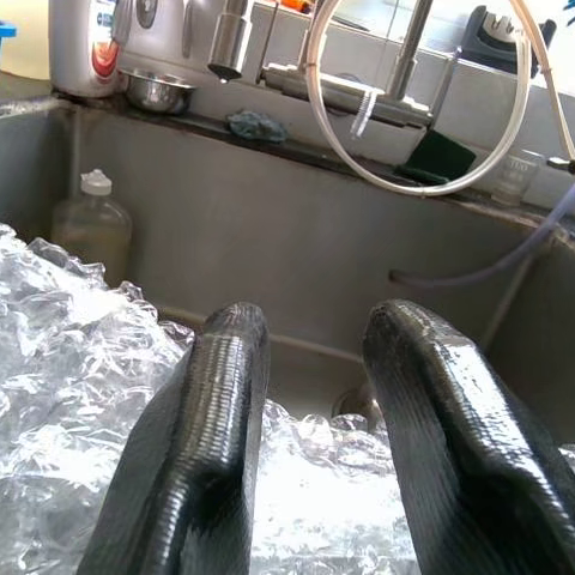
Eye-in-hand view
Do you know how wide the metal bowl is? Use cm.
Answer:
about 4.0 cm
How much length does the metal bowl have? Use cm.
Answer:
about 6.5 cm
